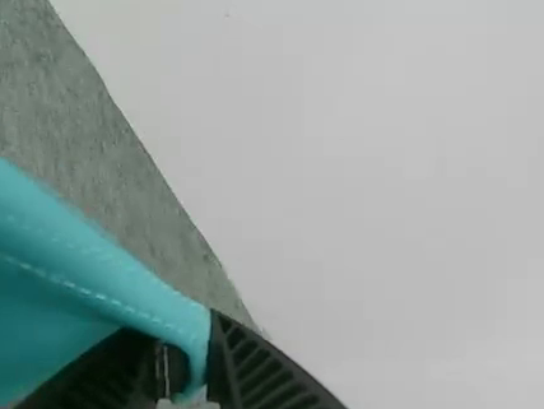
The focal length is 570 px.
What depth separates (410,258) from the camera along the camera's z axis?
0.550m

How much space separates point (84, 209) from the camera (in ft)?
1.415

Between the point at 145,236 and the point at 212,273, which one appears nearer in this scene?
the point at 145,236

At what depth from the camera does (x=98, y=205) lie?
0.446m

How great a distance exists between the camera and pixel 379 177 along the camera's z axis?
502 mm

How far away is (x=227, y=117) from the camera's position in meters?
0.491

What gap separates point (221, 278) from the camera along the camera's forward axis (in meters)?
0.592

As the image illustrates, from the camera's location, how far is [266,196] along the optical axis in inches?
21.16

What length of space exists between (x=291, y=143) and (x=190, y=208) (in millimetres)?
128

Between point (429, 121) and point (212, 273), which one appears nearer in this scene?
point (429, 121)

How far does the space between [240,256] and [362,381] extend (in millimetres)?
185

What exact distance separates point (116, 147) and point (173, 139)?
0.175ft

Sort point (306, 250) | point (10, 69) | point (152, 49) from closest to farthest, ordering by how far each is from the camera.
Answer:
point (10, 69), point (152, 49), point (306, 250)

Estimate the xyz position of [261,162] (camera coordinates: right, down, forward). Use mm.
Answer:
(-9, -38, 513)

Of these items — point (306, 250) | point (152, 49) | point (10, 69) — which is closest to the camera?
point (10, 69)

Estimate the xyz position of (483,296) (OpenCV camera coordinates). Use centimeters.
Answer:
(20.2, 8.8, 56.5)

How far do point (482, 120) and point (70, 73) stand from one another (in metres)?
0.321

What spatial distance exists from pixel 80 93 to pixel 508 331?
464 millimetres

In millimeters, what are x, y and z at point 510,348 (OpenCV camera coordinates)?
(226, 137, 562)

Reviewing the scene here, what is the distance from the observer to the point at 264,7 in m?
0.430

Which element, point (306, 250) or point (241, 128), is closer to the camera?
point (241, 128)

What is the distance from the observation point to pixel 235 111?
487 mm

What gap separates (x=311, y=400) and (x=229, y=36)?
1.273 ft
